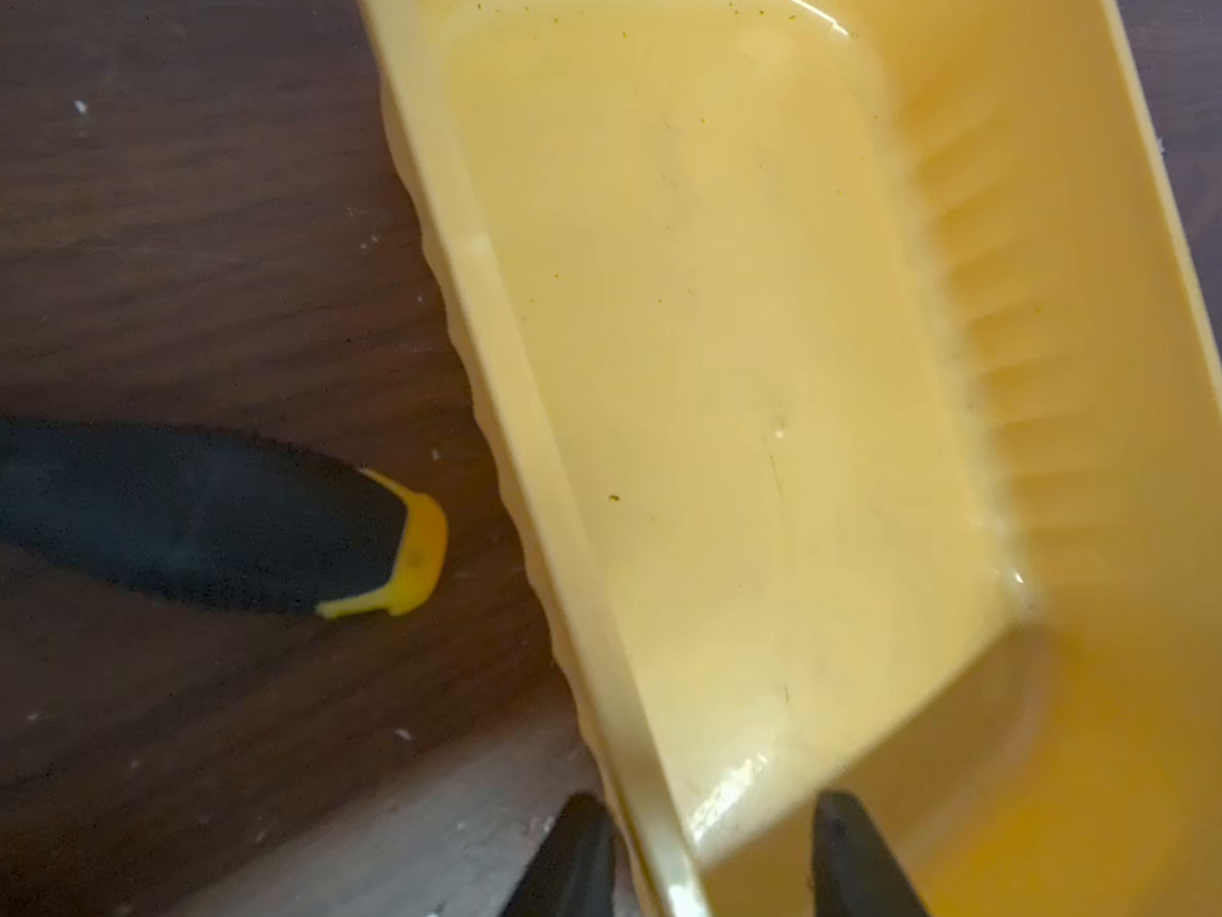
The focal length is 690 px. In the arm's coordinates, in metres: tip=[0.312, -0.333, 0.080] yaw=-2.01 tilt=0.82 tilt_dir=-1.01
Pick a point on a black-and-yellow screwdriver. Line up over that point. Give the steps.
Black-and-yellow screwdriver: pixel (216, 517)
Spot straight below the gripper: (567, 719)
Offset right in the image: about -0.063 m
Offset up in the image: about 0.037 m
Image right, in the arm's axes = (cos(yaw), sin(yaw)) = (cos(-2.01), sin(-2.01)) = (-0.425, -0.905)
Image up, in the arm's axes = (-sin(yaw), cos(yaw)) = (0.905, -0.425)
Move = offset right * image right + offset up * image up = -0.063 * (-0.425, -0.905) + 0.037 * (0.905, -0.425) = (0.060, 0.041) m
Goal = tip + move = (0.312, -0.333) + (0.060, 0.041) = (0.372, -0.292) m
Distance to move = sqrt(0.060^2 + 0.041^2) = 0.073 m
Lined up before moving (within 0.02 m)? 0.073 >= 0.02, so no
